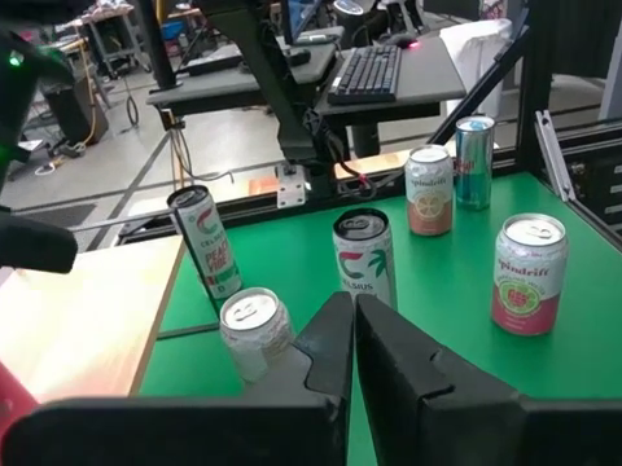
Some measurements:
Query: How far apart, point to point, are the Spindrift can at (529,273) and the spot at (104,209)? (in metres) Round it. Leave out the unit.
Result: 3.00
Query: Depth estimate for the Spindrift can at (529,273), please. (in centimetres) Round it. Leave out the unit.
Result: 39
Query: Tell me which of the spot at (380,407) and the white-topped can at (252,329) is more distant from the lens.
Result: white-topped can at (252,329)
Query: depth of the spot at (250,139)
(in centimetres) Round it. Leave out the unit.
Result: 335
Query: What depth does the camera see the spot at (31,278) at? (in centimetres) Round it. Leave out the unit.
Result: 46
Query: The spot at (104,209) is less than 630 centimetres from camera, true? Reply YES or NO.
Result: YES.
